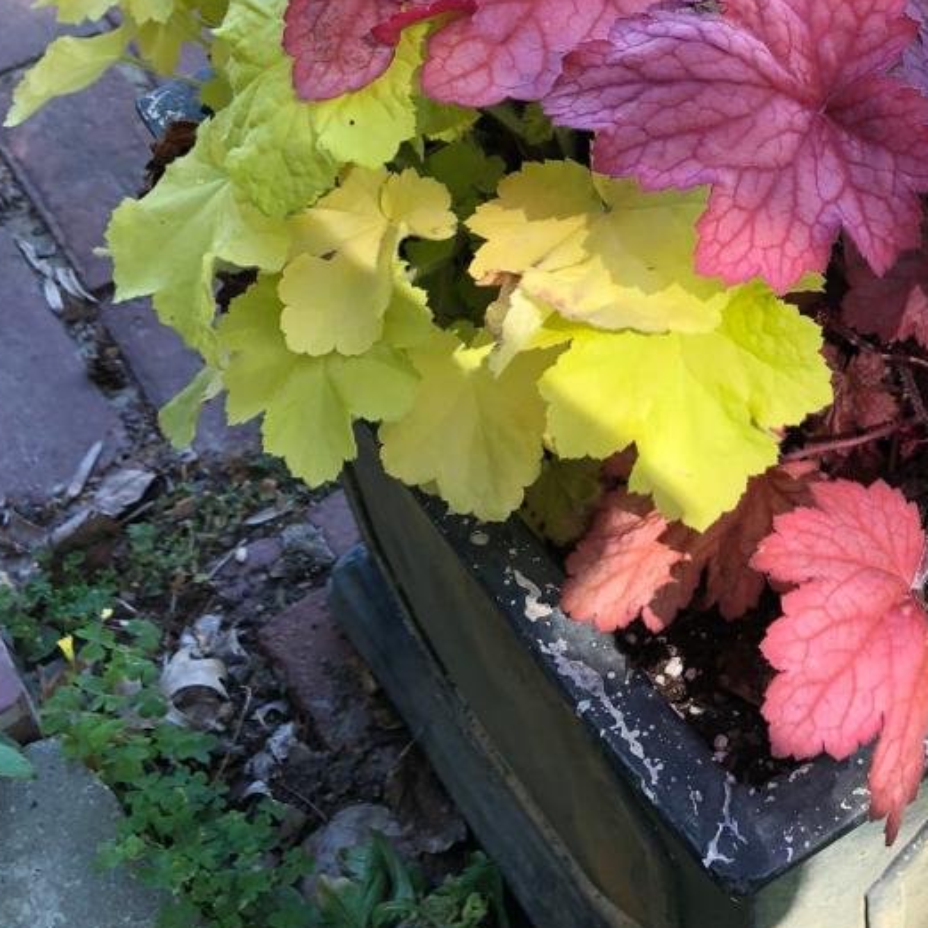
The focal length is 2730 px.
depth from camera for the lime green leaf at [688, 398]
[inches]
roughly 36.7 inches
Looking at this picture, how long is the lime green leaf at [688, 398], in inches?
roughly 3.8 inches
